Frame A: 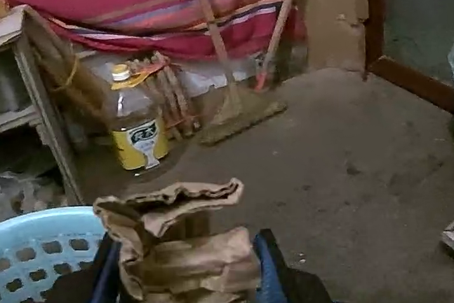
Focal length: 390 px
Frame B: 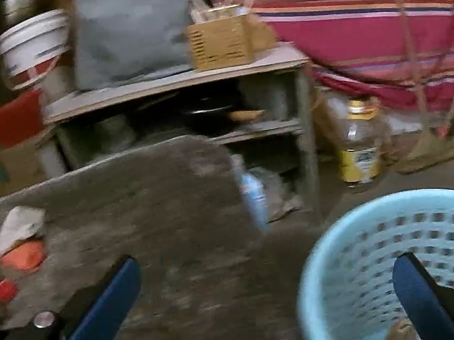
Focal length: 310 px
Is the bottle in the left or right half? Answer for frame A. left
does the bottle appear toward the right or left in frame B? right
